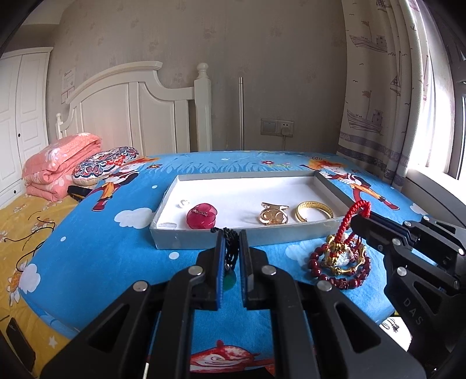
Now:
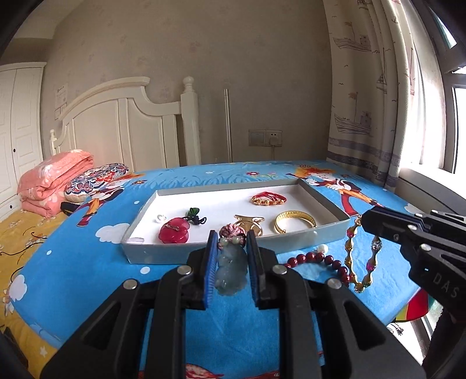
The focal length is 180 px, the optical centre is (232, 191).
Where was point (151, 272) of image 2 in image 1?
[179, 257]
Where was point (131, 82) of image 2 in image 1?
[143, 67]
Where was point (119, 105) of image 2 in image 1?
[129, 89]
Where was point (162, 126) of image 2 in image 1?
[174, 111]
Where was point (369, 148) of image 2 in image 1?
[378, 146]
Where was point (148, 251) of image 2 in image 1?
[178, 236]
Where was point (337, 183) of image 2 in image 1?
[348, 177]
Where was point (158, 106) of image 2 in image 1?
[171, 91]
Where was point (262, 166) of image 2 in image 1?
[276, 156]
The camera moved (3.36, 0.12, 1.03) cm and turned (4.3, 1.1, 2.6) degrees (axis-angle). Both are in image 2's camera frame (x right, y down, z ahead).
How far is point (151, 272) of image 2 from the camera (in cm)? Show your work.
Match in image 1: (179, 257)
Lens distortion: too large to triangulate
Depth ≈ 17.9 cm
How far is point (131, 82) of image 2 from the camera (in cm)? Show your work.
Match in image 1: (143, 67)
Lens distortion: too large to triangulate
Depth ≈ 78.6 cm
